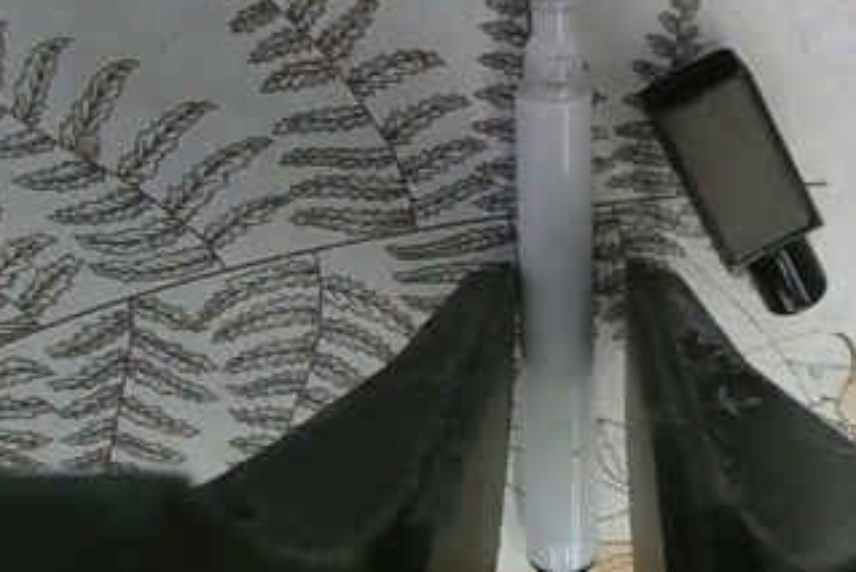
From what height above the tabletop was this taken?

5.3 inches

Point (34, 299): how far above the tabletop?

0.0 inches

